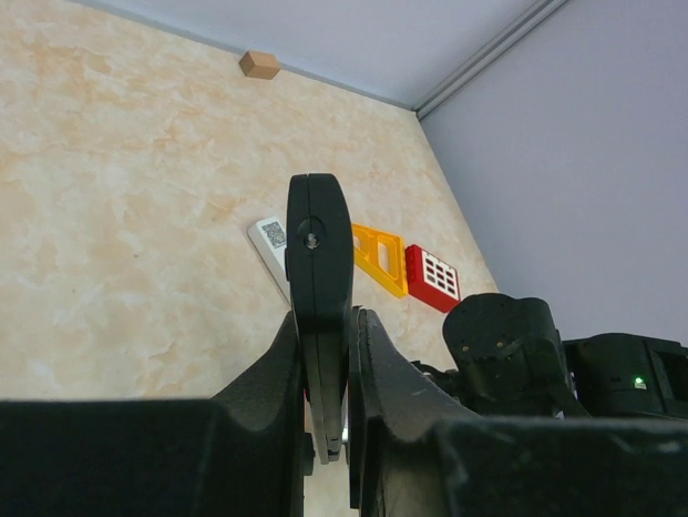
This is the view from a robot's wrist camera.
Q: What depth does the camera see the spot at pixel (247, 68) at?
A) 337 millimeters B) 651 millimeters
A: B
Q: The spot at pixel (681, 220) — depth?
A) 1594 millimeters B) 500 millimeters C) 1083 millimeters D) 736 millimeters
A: D
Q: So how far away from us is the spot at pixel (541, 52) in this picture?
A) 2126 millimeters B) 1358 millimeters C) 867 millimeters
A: C
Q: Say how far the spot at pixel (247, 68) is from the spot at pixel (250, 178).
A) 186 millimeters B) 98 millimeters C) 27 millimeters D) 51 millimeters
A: A
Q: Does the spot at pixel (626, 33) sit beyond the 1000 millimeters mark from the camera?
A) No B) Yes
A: A
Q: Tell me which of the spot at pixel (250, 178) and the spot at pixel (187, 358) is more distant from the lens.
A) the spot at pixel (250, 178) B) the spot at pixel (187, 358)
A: A
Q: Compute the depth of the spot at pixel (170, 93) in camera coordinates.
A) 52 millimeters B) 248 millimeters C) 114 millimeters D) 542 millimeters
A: D
